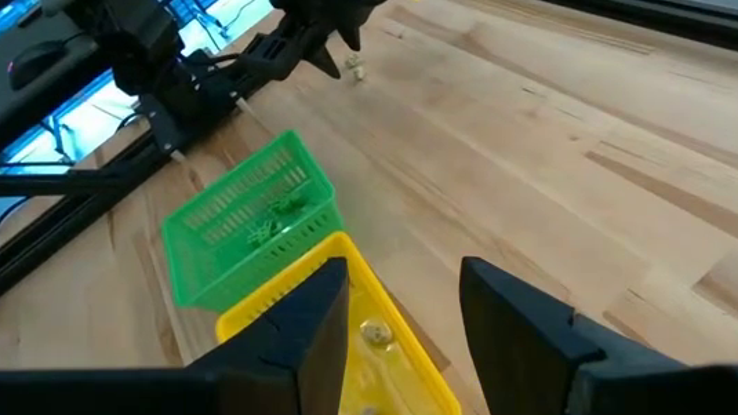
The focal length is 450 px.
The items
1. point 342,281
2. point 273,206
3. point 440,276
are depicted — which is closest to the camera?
point 342,281

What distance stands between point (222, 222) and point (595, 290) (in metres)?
0.325

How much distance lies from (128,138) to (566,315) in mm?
723

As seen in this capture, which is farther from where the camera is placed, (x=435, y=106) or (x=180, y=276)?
(x=435, y=106)

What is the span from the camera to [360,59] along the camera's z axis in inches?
21.24

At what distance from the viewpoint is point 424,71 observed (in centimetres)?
47.8

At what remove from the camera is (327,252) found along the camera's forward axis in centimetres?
32.2

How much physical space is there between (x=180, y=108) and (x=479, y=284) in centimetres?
55.9

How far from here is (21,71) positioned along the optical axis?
0.817 meters

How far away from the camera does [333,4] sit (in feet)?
1.297

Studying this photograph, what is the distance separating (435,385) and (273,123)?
383mm

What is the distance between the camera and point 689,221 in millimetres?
282

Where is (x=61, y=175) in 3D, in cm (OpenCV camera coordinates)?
(-37.9, -3.9, 54.3)

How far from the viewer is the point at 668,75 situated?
13.79 inches

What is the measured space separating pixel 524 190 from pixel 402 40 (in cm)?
27.6

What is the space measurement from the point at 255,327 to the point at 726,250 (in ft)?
0.987

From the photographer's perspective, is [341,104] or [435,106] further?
[341,104]

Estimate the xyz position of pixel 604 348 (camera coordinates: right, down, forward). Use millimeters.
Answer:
(33, 20, 63)

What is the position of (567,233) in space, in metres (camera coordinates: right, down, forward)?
(0.138, 0.018, 0.310)

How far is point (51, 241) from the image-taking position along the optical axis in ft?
1.857

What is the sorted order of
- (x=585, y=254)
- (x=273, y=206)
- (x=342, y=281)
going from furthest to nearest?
(x=273, y=206) > (x=585, y=254) > (x=342, y=281)

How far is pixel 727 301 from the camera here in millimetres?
250

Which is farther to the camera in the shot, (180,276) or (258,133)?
(258,133)
